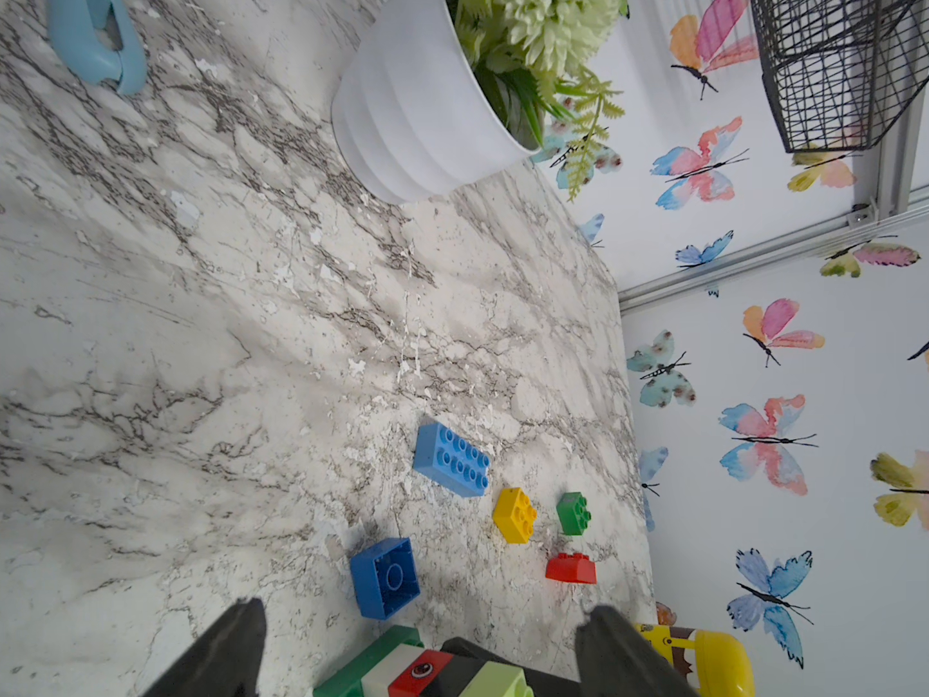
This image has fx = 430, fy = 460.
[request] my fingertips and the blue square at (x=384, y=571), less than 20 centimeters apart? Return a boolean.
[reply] true
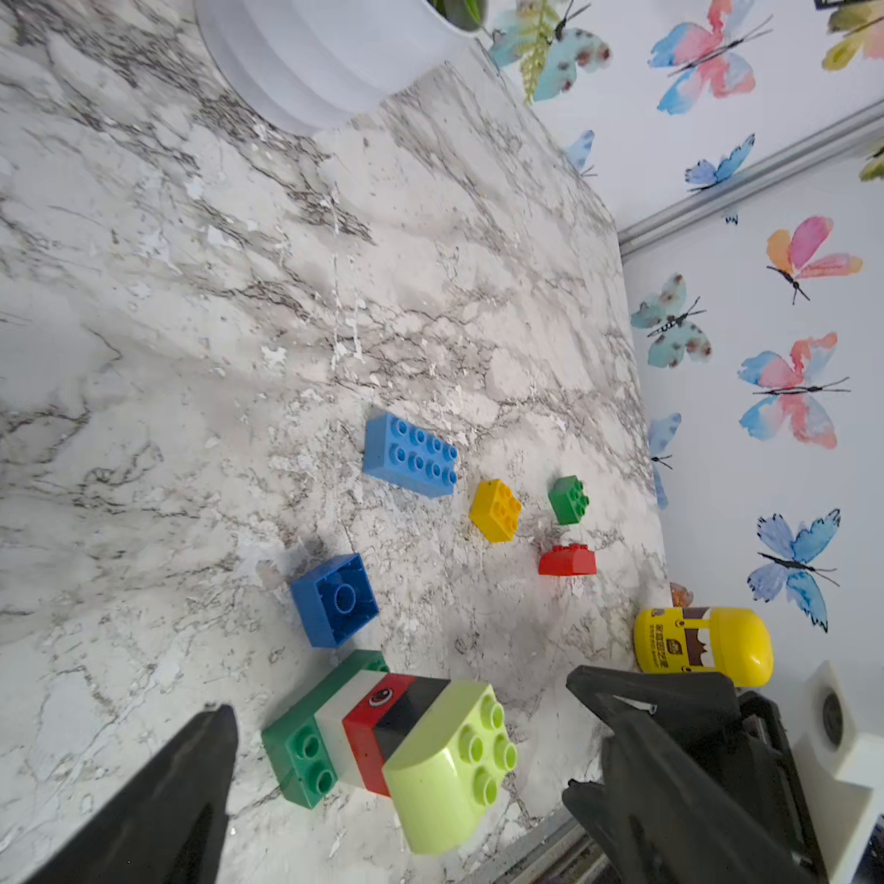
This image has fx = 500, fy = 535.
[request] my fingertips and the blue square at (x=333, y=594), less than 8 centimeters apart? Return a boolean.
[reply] false
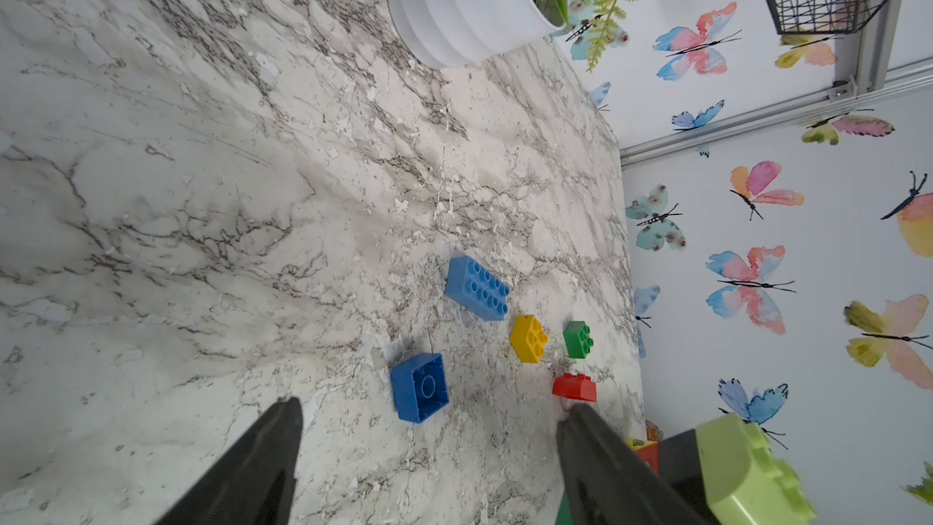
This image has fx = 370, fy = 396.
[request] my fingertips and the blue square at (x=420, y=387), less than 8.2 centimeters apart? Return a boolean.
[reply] false
